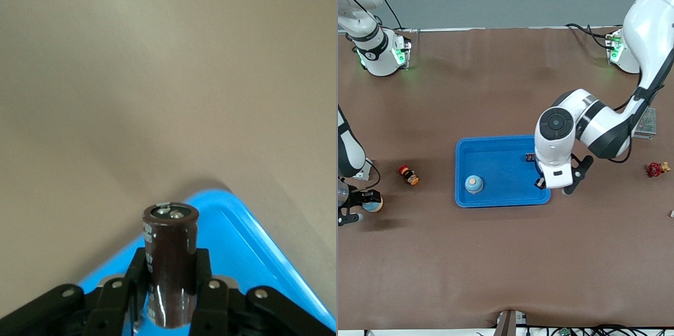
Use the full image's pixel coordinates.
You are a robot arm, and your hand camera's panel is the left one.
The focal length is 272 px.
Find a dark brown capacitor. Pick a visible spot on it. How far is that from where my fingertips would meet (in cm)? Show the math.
Where the fingertips would meet: at (171, 273), depth ≈ 16.4 cm
Dark brown capacitor: at (171, 238), depth ≈ 13.2 cm
Forward = object depth - fingertip depth = 13.2 - 16.4 = -3.2 cm
Right of the fingertips ≈ 0.2 cm
Down from the fingertips ≈ -2.9 cm
Distance = √(forward² + right² + down²) = √((-3.2)² + 0.2² + (-2.9)²) = 4.3 cm
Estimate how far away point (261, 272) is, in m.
0.300
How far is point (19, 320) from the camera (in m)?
0.093
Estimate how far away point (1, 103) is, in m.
0.306
